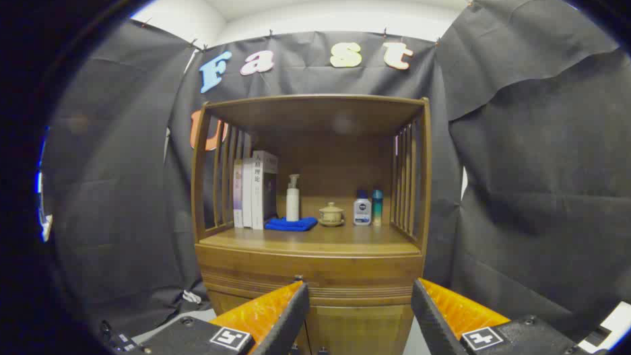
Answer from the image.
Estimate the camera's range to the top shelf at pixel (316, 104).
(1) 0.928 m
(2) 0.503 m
(2)
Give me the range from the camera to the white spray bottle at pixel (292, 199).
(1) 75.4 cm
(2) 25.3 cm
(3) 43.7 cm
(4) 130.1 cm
(1)
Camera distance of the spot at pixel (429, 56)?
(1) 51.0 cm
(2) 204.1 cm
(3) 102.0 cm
(3)
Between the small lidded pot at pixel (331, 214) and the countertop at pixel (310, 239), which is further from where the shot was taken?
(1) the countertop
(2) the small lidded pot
(2)
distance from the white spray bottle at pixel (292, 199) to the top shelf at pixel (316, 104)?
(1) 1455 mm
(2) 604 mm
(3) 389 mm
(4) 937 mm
(3)
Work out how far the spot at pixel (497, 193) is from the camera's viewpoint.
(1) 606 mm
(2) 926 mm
(1)
